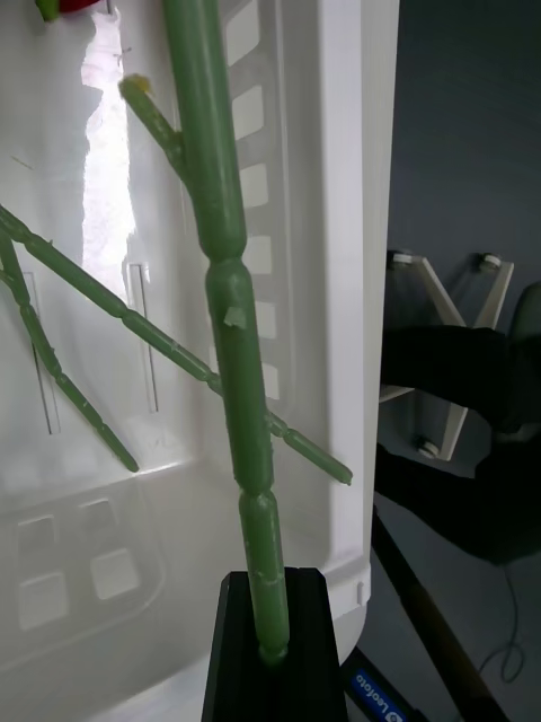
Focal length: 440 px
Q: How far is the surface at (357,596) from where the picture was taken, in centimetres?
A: 17.9 cm or so.
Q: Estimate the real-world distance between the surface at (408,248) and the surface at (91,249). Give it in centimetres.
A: About 112.4 cm, straight-line.
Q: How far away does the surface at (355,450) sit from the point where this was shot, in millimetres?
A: Estimated at 163 mm.
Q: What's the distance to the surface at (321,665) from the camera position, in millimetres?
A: I'd estimate 79 mm.
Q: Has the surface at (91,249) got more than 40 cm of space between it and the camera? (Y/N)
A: N
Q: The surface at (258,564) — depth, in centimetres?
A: I'd say 7.8 cm.
